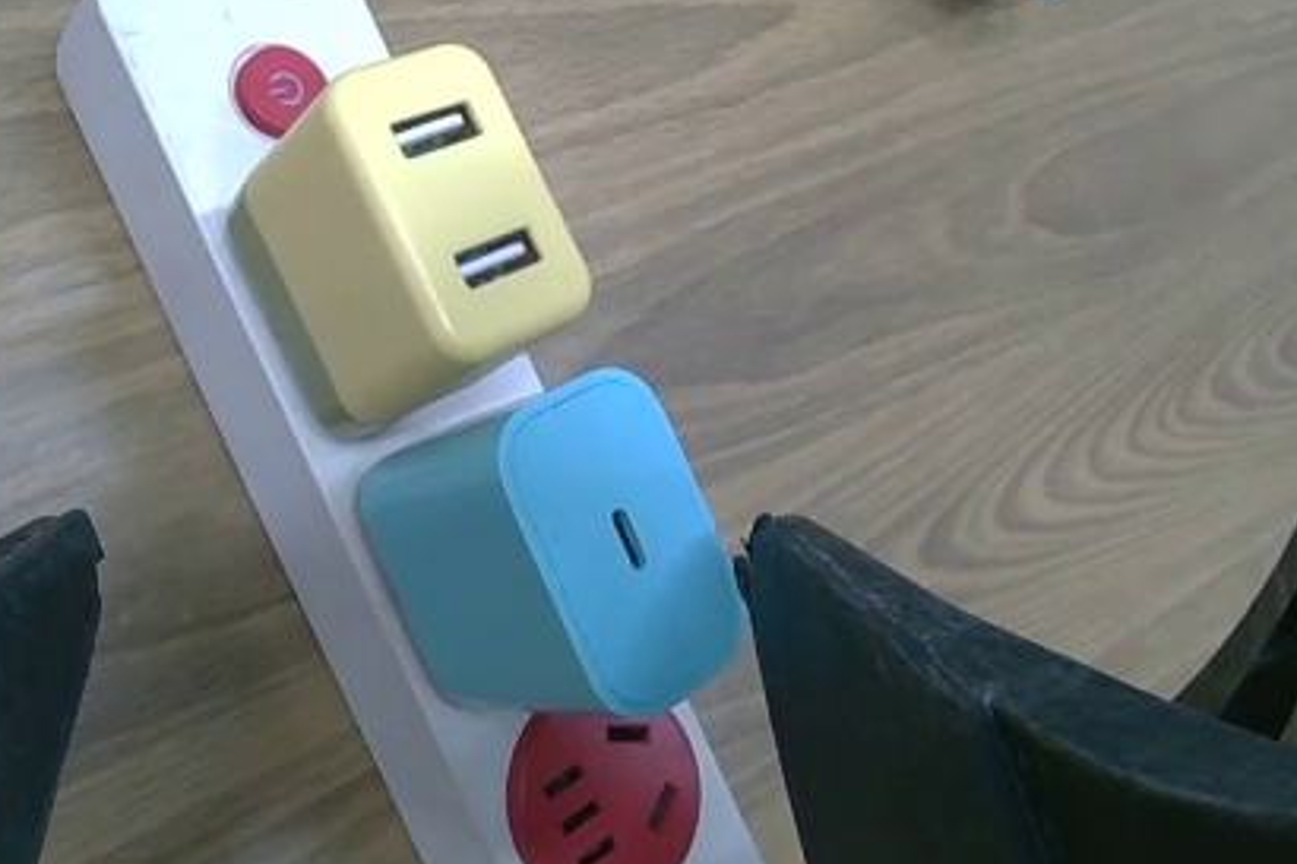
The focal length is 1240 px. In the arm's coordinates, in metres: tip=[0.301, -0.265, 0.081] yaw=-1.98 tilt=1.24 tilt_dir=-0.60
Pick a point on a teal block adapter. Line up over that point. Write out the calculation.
Teal block adapter: at (542, 536)
Where the gripper would land: (243, 611)
Gap right in the picture ≈ 0.014 m
Gap up in the picture ≈ 0.001 m
Picture right, in the arm's axes = (cos(yaw), sin(yaw)) = (cos(-1.98), sin(-1.98)) = (-0.398, -0.917)
Picture up, in the arm's axes = (-sin(yaw), cos(yaw)) = (0.917, -0.398)
Move = gap right × picture right + gap up × picture up = 0.014 × (-0.398, -0.917) + 0.001 × (0.917, -0.398) = (-0.005, -0.013) m
Target = tip + move = (0.301, -0.265) + (-0.005, -0.013) = (0.296, -0.278) m
Distance to move = √((-0.005)² + (-0.013)²) = 0.014 m
Already lined up (within 0.02 m)? 0.014 < 0.02, so yes
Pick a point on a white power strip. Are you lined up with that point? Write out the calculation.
White power strip: at (178, 7)
Where the gripper would land: (243, 611)
Gap right in the picture ≈ -0.026 m
Gap up in the picture ≈ 0.089 m
Picture right, in the arm's axes = (cos(yaw), sin(yaw)) = (cos(-1.98), sin(-1.98)) = (-0.398, -0.917)
Picture up, in the arm's axes = (-sin(yaw), cos(yaw)) = (0.917, -0.398)
Move = gap right × picture right + gap up × picture up = -0.026 × (-0.398, -0.917) + 0.089 × (0.917, -0.398) = (0.092, -0.012) m
Target = tip + move = (0.301, -0.265) + (0.092, -0.012) = (0.393, -0.277) m
Distance to move = √(0.092² + (-0.012)²) = 0.093 m
Lined up (within 0.02 m)? 0.093 ≥ 0.02, so no
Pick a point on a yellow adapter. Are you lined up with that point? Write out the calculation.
Yellow adapter: at (403, 229)
Where the gripper would land: (243, 611)
Gap right in the picture ≈ -0.006 m, ignoring height (the point only appears right of the landing spot because of the viewpoint)
Gap up in the picture ≈ 0.037 m
Picture right, in the arm's axes = (cos(yaw), sin(yaw)) = (cos(-1.98), sin(-1.98)) = (-0.398, -0.917)
Picture up, in the arm's axes = (-sin(yaw), cos(yaw)) = (0.917, -0.398)
Move = gap right × picture right + gap up × picture up = -0.006 × (-0.398, -0.917) + 0.037 × (0.917, -0.398) = (0.036, -0.009) m
Target = tip + move = (0.301, -0.265) + (0.036, -0.009) = (0.337, -0.274) m
Distance to move = √(0.036² + (-0.009)²) = 0.037 m
Lined up (within 0.02 m)? 0.037 ≥ 0.02, so no
